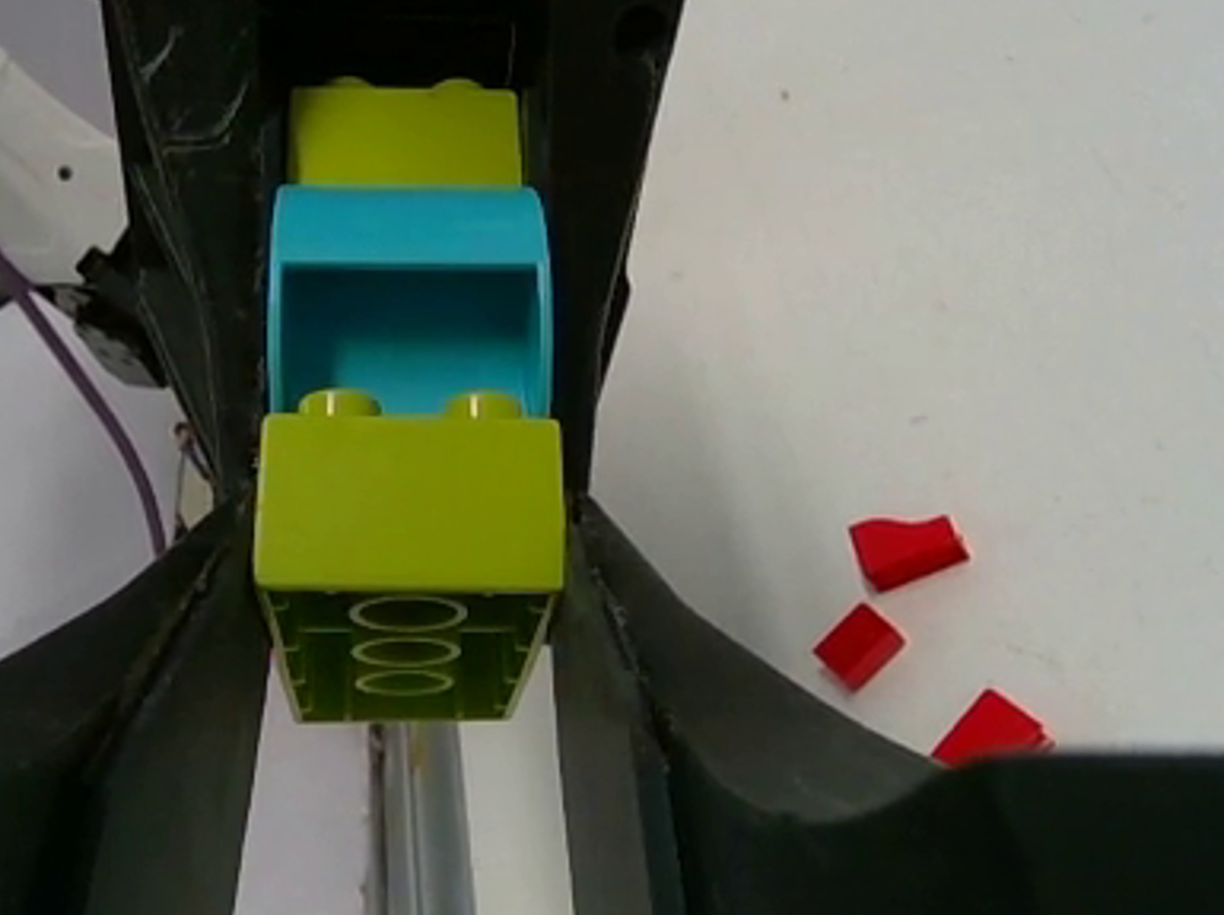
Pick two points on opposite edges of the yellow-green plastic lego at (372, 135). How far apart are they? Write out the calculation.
Real size ≈ 3.0 cm
Opposite edges: (290, 135), (519, 135)
Apparent size = 519 − 290 = 229 px
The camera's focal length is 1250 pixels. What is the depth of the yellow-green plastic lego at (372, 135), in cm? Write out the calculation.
Distance from the camera = focal length × real size / apparent size = 1250 × 3.0 / 229 = 16.4 cm
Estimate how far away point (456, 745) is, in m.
0.48
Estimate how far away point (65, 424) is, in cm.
79.3
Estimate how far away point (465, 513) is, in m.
0.13
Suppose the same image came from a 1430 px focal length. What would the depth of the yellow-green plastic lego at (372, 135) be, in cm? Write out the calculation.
Distance from the camera = focal length × real size / apparent size = 1430 × 3.0 / 229 = 18.7 cm
